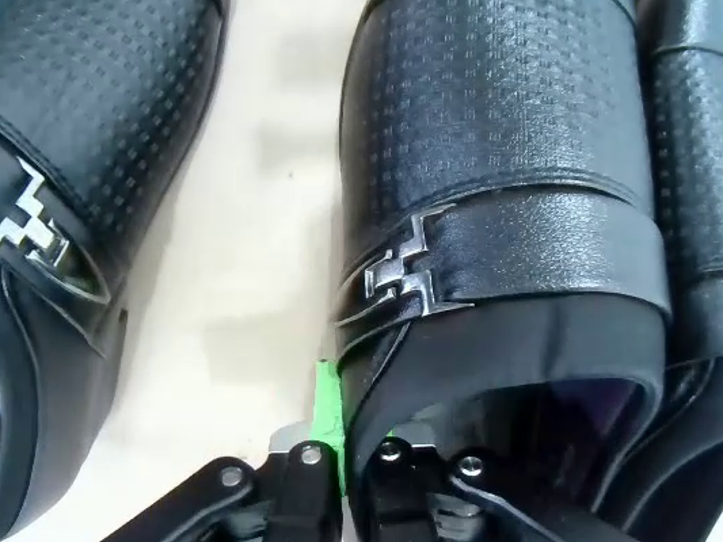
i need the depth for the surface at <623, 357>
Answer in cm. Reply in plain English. The camera sees the surface at <623, 357> at a depth of 8.6 centimetres.
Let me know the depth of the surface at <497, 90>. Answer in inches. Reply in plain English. The surface at <497, 90> has a depth from the camera of 4.2 inches.
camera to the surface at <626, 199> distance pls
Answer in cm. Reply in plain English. The estimated depth of the surface at <626, 199> from the camera is 10.0 centimetres.
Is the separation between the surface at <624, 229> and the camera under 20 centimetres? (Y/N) Y
